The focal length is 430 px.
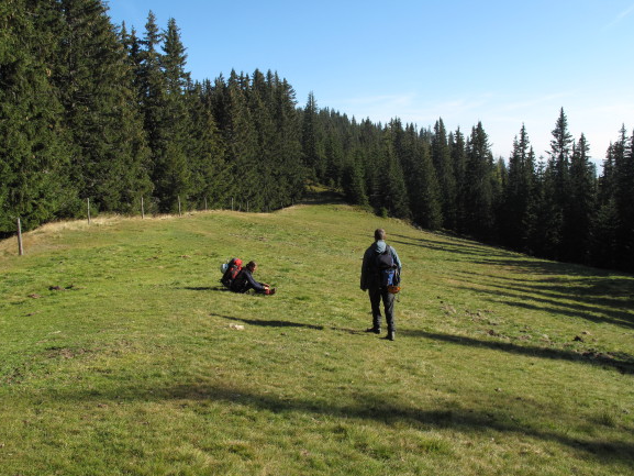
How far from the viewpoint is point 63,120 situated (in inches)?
1372

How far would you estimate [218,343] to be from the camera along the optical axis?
400 inches

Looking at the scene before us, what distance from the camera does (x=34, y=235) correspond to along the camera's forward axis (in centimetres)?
2550

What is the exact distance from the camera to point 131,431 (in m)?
5.73

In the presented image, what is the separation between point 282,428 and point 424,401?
9.49ft

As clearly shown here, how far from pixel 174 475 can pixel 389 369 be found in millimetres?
5521

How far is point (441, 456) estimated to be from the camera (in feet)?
19.0

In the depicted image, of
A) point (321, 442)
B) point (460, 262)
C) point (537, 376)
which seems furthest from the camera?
point (460, 262)

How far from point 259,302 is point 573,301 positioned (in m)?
23.0

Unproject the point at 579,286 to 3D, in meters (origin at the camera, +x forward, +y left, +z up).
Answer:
(36.34, -22.01, -4.05)

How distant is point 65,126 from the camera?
114ft

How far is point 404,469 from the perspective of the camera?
5372 mm

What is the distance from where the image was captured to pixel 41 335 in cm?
1055

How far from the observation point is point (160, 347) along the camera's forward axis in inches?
376

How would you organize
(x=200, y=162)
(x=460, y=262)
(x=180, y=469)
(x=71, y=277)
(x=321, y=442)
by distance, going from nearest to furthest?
(x=180, y=469), (x=321, y=442), (x=71, y=277), (x=460, y=262), (x=200, y=162)

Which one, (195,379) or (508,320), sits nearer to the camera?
(195,379)

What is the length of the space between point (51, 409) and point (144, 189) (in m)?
41.9

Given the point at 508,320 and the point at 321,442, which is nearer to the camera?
the point at 321,442

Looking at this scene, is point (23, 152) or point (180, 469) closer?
point (180, 469)

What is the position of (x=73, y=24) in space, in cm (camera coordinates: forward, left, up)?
(3548, 2000, 1749)

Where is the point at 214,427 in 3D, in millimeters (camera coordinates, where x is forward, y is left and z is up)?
(6033, 1422, -2630)

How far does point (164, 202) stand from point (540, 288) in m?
40.5

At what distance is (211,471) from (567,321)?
20.8 metres
